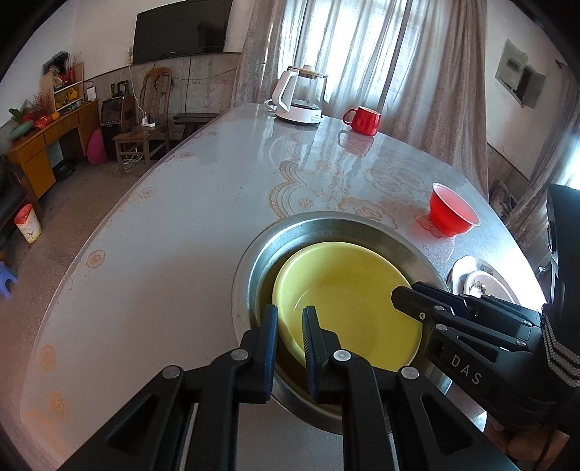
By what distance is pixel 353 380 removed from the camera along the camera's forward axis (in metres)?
0.062

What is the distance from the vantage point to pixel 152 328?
5.69 inches

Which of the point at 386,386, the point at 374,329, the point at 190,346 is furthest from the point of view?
the point at 374,329

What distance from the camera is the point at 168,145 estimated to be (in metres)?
1.705

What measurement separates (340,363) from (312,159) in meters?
0.383

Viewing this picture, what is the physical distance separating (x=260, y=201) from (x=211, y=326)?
0.548 ft

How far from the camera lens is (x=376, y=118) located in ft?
1.876

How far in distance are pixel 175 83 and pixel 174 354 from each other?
2.247m

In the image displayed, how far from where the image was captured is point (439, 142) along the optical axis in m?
1.307

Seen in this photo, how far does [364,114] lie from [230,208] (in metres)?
0.585

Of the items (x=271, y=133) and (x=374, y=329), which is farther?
(x=271, y=133)

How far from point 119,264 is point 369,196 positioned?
1.165ft

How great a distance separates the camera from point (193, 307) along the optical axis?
165 millimetres

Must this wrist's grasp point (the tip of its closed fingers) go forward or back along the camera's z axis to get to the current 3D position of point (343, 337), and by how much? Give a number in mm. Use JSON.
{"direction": "forward", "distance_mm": 31}

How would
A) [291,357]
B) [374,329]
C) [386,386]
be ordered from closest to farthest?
[386,386] < [291,357] < [374,329]

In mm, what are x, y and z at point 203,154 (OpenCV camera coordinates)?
(-145, -168, 337)

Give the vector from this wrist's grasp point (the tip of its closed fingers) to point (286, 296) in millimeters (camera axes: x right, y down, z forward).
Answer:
(0, -5, 21)

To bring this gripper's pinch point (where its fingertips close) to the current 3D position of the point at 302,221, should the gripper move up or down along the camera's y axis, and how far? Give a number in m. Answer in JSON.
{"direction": "up", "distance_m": 0.059}

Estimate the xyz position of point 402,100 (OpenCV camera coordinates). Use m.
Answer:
(0.924, -1.225, 1.304)

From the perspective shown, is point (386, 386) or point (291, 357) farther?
point (291, 357)

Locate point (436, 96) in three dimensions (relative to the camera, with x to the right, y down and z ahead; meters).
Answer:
(1.169, -1.229, 1.115)

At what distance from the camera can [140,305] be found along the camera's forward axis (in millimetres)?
154

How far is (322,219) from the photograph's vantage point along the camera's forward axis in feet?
0.591

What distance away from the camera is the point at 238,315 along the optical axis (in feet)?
0.375

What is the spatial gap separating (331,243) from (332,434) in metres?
0.148

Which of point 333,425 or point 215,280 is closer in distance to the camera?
point 333,425

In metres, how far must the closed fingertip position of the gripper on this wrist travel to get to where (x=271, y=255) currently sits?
0.043
